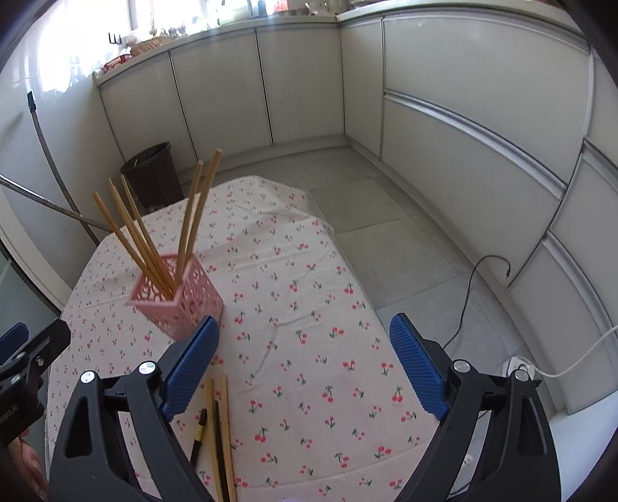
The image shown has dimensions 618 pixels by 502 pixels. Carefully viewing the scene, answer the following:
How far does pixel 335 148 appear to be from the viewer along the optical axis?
1250 millimetres

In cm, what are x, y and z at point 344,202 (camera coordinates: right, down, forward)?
(15.4, -20.5, 89.6)

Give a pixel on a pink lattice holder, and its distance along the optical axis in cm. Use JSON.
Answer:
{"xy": [181, 297], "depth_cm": 21.3}

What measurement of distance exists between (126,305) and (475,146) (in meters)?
0.84

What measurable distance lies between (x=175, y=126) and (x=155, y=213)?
2.359ft

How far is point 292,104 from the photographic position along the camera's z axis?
1019 mm

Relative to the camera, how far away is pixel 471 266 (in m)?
0.63

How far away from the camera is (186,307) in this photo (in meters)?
0.22

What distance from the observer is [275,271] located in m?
0.35

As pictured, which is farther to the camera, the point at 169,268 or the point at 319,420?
the point at 169,268

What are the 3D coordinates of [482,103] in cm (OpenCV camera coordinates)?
(41.9, -35.9, 35.5)

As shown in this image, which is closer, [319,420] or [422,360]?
[422,360]

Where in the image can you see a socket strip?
(519, 363)

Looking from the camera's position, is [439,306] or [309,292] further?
[439,306]

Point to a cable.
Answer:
[468, 293]

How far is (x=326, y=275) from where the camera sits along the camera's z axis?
1.104ft

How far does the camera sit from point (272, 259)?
14.45 inches

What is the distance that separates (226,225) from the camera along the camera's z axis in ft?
1.39

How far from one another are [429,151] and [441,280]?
0.40 meters

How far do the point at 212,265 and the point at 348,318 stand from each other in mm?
229
